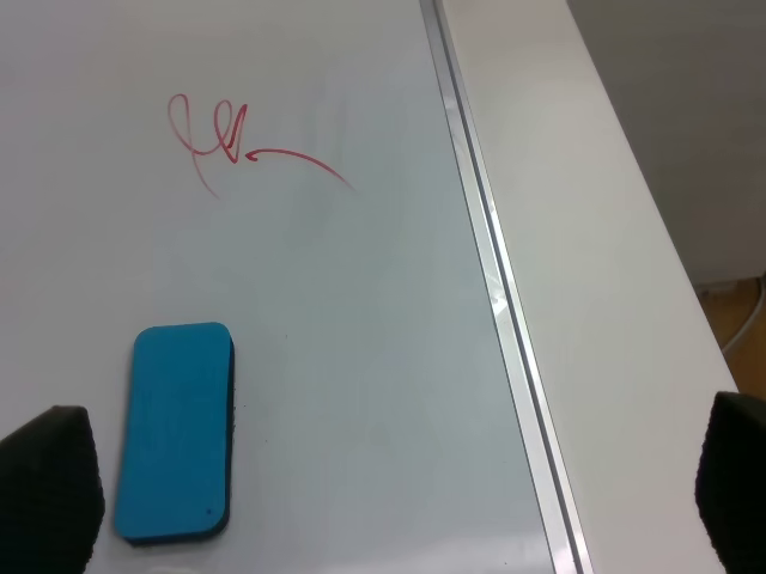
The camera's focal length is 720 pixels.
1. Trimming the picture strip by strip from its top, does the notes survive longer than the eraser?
no
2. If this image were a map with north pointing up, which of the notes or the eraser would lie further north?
the notes
